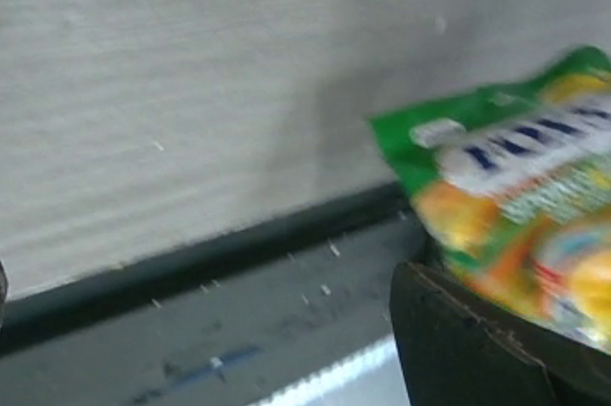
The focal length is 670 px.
[request] Hand placement for shoving the dark edge strip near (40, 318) away from the gripper: left or right side of it, from the camera's view?
[1] left [2] right
[reply] 2
[request] Seen from the wrist camera, if the arm fetches the dark edge strip and brings it back to the gripper's starting point, is the trip back a move to the left?
[1] yes [2] no
[reply] 2
